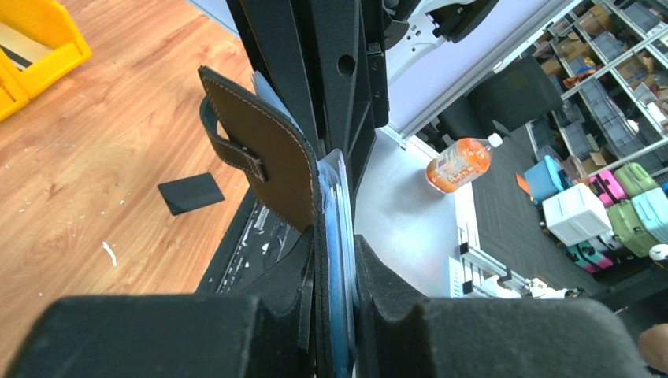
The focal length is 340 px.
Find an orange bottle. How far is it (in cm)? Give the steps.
Position in the image: (462, 161)
Opposite edges: (432, 185), (499, 136)
Apparent size = sqrt((499 - 432)^2 + (185 - 136)^2) = 83 px
Actual size ≈ 20.3 cm
Distance from the camera = focal length * actual size / apparent size = 340 * 20.3 / 83 = 83.2 cm
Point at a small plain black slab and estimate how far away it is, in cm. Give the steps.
Position in the image: (191, 193)
Opposite edges: (165, 200), (217, 184)
Apparent size = sqrt((217 - 165)^2 + (200 - 184)^2) = 54 px
Actual size ≈ 8.0 cm
Distance from the camera = focal length * actual size / apparent size = 340 * 8.0 / 54 = 50.4 cm
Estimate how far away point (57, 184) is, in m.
0.41
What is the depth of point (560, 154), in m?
4.37
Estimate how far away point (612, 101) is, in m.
3.95
